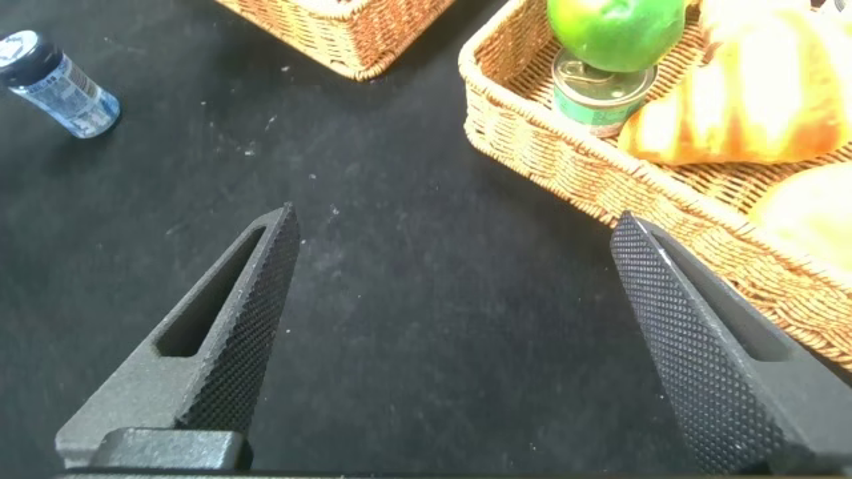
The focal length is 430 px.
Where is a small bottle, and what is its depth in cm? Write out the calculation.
Position in the image: (60, 87)
Endpoints: (39, 108), (71, 61)
Size in the image = √((71 - 39)² + (108 - 61)²) = 57 px
True size ≈ 4.8 cm
Distance from the camera = focal length · true size / size in the image = 430 · 4.8 / 57 = 36.2 cm
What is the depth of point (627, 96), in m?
0.275
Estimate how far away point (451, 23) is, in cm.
38.2
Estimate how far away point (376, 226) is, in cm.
30.9
